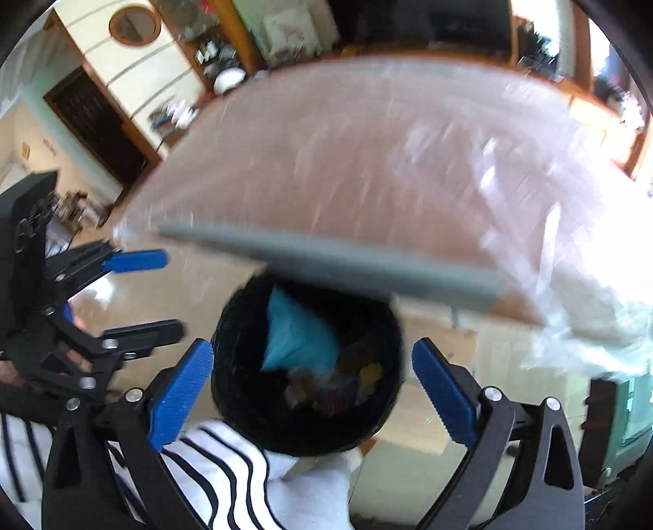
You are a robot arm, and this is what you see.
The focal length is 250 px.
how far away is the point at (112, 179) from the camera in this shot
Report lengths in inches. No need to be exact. 93 inches.
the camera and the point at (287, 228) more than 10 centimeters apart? Yes.
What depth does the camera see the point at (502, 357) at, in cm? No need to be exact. 70 centimeters.
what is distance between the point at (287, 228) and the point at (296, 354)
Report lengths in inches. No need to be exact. 9 inches.
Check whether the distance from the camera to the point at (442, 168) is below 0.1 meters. No.
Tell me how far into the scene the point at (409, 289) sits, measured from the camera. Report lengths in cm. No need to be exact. 15 centimeters.
